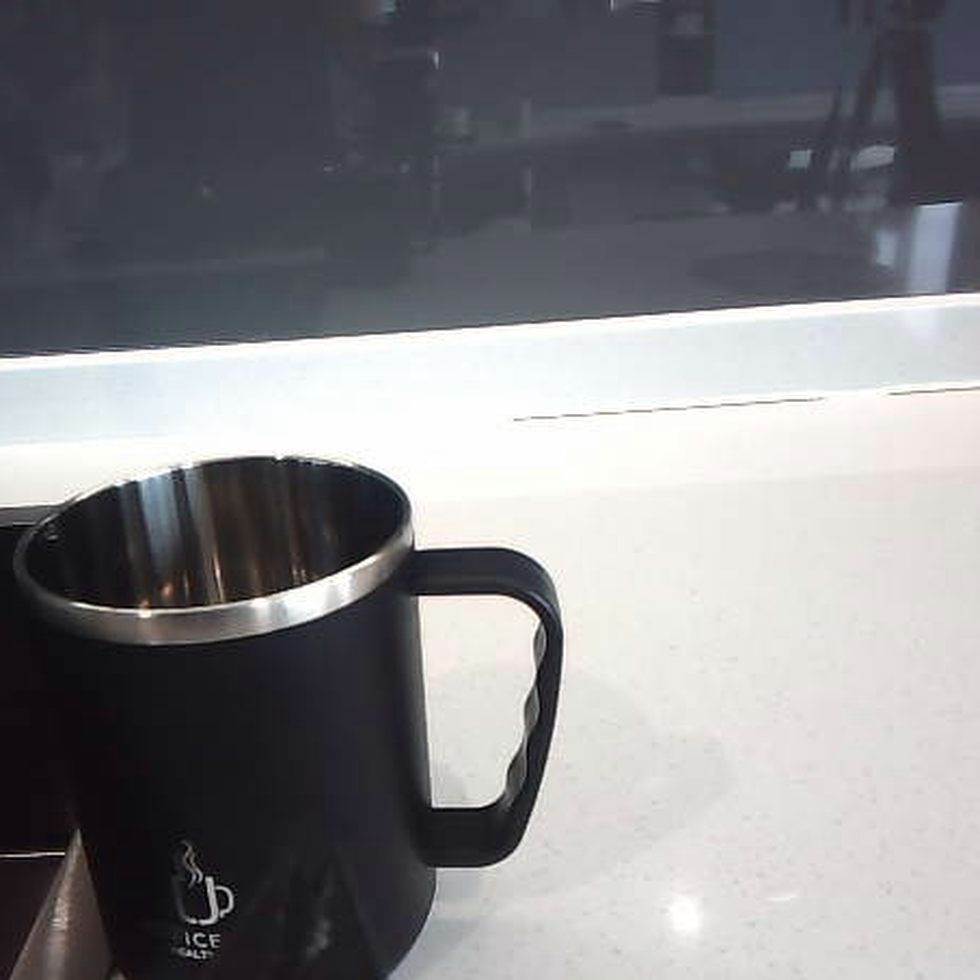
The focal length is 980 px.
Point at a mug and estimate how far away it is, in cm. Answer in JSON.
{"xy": [240, 713], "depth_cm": 18.7}
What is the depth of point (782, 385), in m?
0.59
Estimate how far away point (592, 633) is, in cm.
37.1
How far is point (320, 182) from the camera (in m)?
0.57
